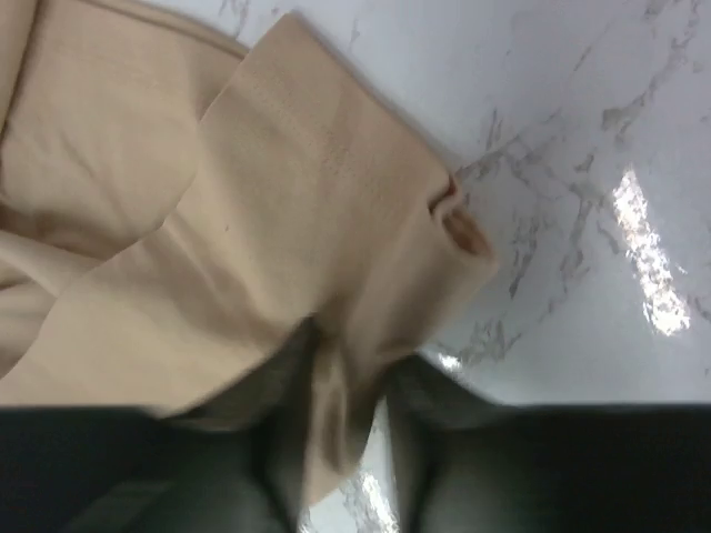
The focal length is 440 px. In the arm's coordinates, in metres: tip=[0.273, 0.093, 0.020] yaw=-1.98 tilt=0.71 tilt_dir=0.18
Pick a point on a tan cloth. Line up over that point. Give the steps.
Tan cloth: at (203, 194)
Going straight down, the gripper lands at: (347, 328)
Error right in the image ≈ -0.055 m
Error up in the image ≈ 0.043 m
Image right, in the arm's axes = (cos(yaw), sin(yaw)) = (cos(-1.98), sin(-1.98)) = (-0.398, -0.917)
Image up, in the arm's axes = (-sin(yaw), cos(yaw)) = (0.917, -0.398)
Move = error right × image right + error up × image up = -0.055 × (-0.398, -0.917) + 0.043 × (0.917, -0.398) = (0.061, 0.033) m
Goal = tip + move = (0.273, 0.093) + (0.061, 0.033) = (0.334, 0.126) m
Distance to move = √(0.061² + 0.033²) = 0.069 m
Lined up already (within 0.02 m)? 0.069 ≥ 0.02, so no
